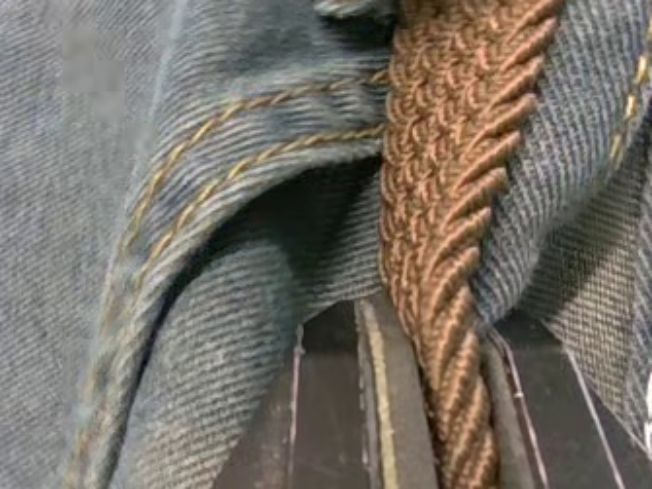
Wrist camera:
what is distance between point [326, 92] and point [507, 254]
Give it in centimetres. Roughly is fine. Don't use digits. three centimetres
What's the distance from my viewpoint to point [448, 406]? Give it in centimetres. Roughly is fine. Don't use digits. seven centimetres
Please give distance of point [232, 351] from point [508, 283]. Give it in centimetres. Roughly is fine. Don't use digits. three centimetres
What's the z-distance of point [508, 283] from the camera? Give it in centimetres. Roughly is fine. Don't use digits. eight centimetres
